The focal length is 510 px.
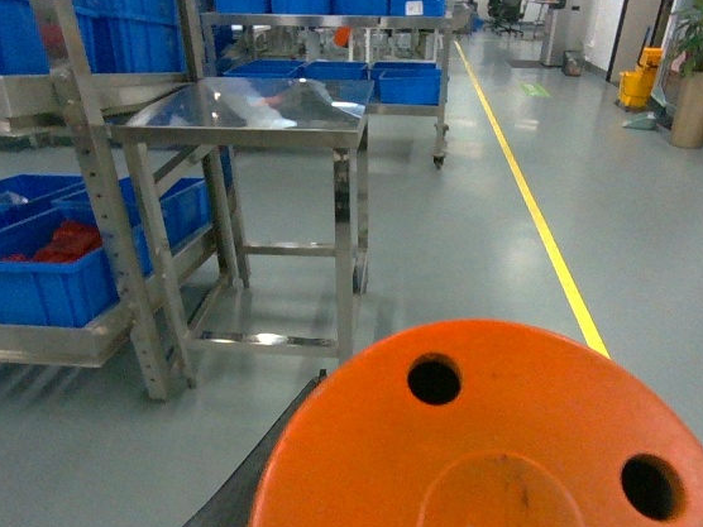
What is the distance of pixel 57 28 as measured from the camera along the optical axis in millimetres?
991

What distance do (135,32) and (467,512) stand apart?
161.5cm

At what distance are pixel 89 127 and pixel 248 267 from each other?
3.353 feet

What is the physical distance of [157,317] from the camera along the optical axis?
1.870m

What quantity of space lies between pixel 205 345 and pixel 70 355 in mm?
342

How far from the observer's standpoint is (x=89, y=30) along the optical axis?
1.284 m

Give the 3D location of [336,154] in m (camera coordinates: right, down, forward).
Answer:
(-0.032, -0.240, 1.138)

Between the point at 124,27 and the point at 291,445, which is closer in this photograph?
the point at 291,445

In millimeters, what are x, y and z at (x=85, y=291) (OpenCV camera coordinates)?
(-626, 67, 1217)

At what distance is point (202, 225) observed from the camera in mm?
2030

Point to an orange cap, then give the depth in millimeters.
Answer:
[502,459], 70 millimeters

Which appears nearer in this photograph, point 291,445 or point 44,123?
point 291,445

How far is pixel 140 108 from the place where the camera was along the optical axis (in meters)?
1.318

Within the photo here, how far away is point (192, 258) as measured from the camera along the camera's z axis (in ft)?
5.885

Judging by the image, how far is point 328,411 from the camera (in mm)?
76

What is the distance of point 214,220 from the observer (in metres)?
1.923

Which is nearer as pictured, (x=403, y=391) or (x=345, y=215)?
(x=403, y=391)
